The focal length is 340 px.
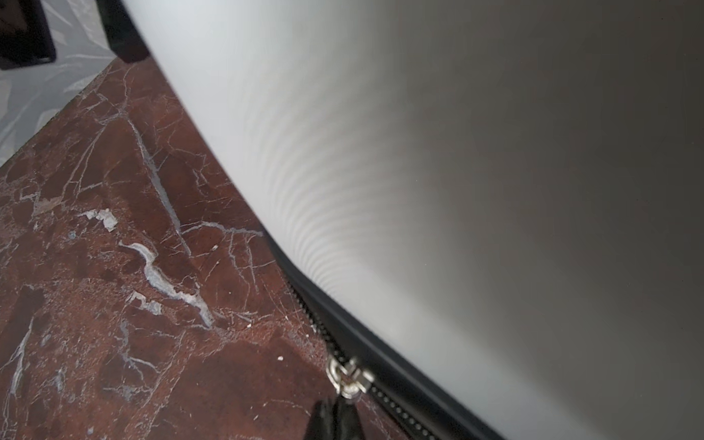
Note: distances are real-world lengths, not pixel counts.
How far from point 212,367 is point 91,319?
0.392 feet

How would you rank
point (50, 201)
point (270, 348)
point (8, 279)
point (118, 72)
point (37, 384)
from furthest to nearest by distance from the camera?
point (118, 72)
point (50, 201)
point (8, 279)
point (37, 384)
point (270, 348)

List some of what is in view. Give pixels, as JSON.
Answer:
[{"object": "silver zipper slider", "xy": [347, 378]}]

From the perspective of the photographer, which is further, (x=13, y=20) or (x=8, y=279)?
(x=8, y=279)

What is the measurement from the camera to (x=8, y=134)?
1.406ft

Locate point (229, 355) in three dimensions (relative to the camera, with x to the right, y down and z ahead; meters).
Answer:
(-0.079, 0.081, 0.215)

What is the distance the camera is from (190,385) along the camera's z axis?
8.30 inches

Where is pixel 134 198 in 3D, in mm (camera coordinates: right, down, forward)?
(-202, -19, 305)

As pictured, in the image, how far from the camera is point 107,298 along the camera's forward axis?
0.845 feet

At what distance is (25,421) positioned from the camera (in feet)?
0.734

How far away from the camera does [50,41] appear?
8.1 cm

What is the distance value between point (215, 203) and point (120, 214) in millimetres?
99

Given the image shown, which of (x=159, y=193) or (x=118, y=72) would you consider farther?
(x=118, y=72)

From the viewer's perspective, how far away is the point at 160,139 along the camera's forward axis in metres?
0.337

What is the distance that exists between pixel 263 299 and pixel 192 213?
10.6cm

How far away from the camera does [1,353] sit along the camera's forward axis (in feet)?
0.839

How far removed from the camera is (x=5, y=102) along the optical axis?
0.415 metres

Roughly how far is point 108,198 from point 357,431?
33.8cm
